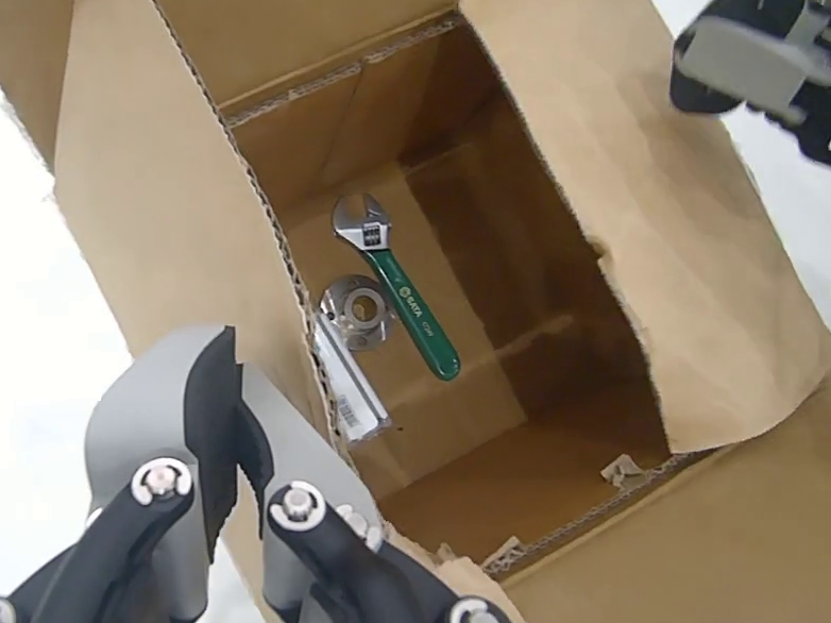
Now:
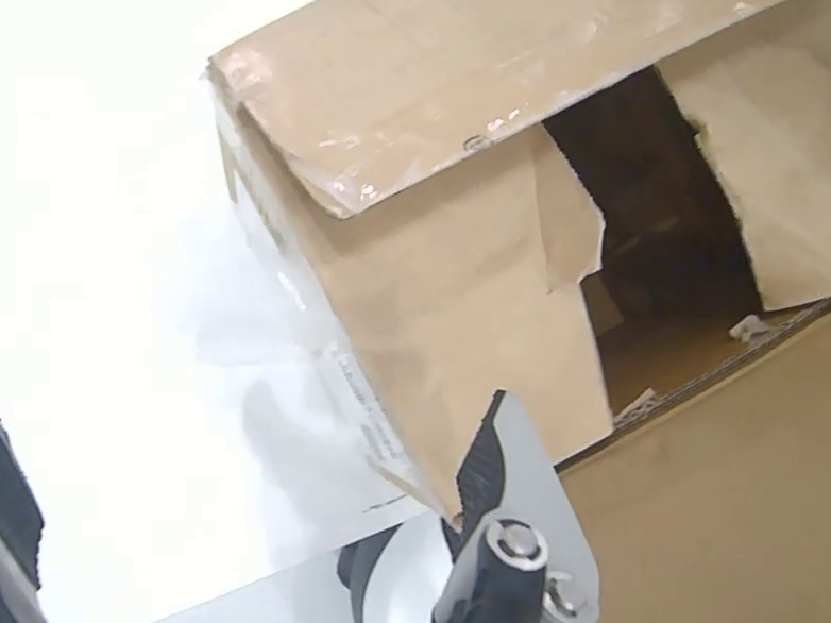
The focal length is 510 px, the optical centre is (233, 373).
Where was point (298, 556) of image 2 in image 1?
out of view
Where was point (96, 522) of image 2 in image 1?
out of view
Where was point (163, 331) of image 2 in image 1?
[45, 441]
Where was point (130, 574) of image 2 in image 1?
out of view
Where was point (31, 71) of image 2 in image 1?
out of view
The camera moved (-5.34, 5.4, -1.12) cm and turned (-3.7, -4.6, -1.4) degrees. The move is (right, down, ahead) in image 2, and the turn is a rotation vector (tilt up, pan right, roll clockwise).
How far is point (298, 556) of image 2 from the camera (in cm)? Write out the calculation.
Same point in image 1: out of view, so can't triangulate
Depth by eye ≈ 38.3 cm
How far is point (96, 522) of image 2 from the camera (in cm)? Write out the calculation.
Same point in image 1: out of view, so can't triangulate
Depth by eye ≈ 38.8 cm
